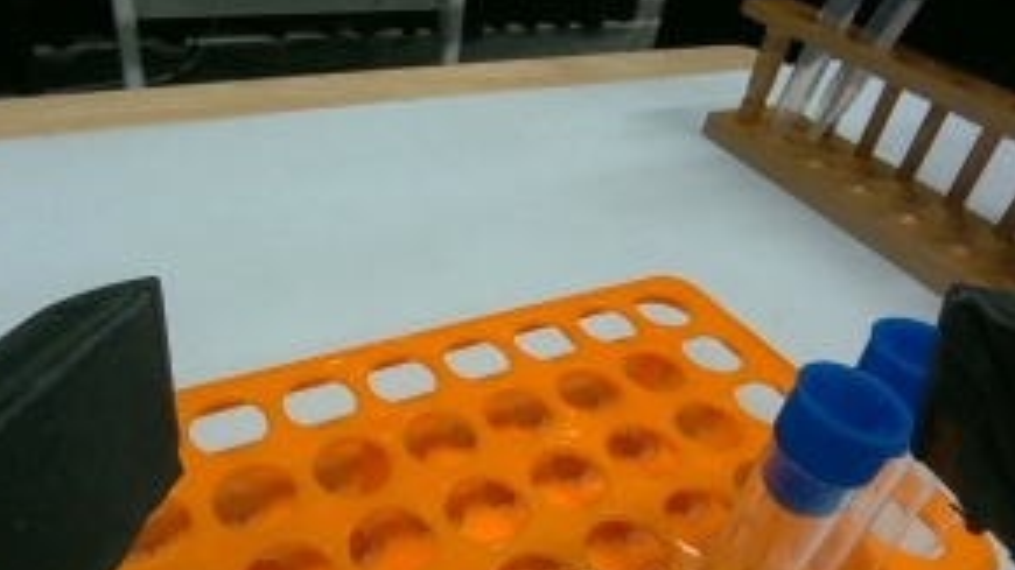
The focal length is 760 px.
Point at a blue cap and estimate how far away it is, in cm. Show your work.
Pixel: (841, 431)
Edge pixels: (817, 480), (870, 374)
Size in the image = √((870 - 817)² + (480 - 374)²) = 119 px
Physical size ≈ 1.7 cm
Depth = focal length × physical size / size in the image = 760 × 1.7 / 119 = 10.9 cm
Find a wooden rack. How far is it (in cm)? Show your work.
Pixel: (953, 246)
Edge pixels: (911, 270), (988, 86)
Size in the image = √((988 - 911)² + (270 - 86)²) = 199 px
Physical size ≈ 8.9 cm
Depth = focal length × physical size / size in the image = 760 × 8.9 / 199 = 34.0 cm
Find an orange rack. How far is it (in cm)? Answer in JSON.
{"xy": [432, 522], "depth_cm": 16.4}
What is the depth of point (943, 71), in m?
0.362
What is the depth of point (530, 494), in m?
0.173
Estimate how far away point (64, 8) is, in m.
1.955
